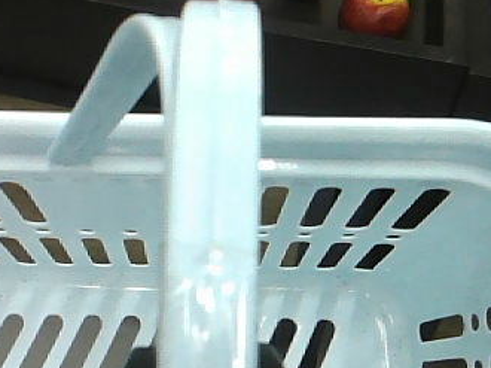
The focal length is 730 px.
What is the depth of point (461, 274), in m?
0.27
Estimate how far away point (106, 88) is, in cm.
15.8
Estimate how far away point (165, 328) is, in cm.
9.2
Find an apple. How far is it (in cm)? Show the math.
Position in the image: (374, 9)
Endpoints: (344, 1), (408, 14)
Size in the image = √((408 - 344)² + (14 - 1)²) = 65 px
True size ≈ 7.2 cm
Distance from the camera = focal length · true size / size in the image = 730 · 7.2 / 65 = 80.9 cm
